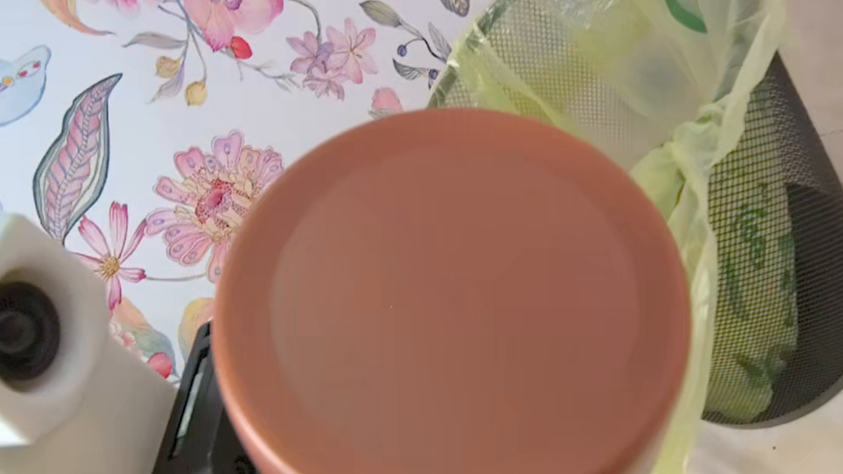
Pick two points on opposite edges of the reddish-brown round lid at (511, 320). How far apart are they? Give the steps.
True span ~ 7.3 cm
Edges: (231, 414), (681, 264)
Span in pixels = sqrt((681 - 231)**2 + (414 - 264)**2) = 474 px
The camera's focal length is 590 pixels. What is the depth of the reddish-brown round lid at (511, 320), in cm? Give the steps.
Depth = focal length * true span / span in pixels = 590 * 7.3 / 474 = 9.1 cm
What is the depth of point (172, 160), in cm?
59.9
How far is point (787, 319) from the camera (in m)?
0.358
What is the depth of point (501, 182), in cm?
10.5
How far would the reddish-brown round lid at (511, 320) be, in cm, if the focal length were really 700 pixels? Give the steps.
Depth = focal length * true span / span in pixels = 700 * 7.3 / 474 = 10.8 cm
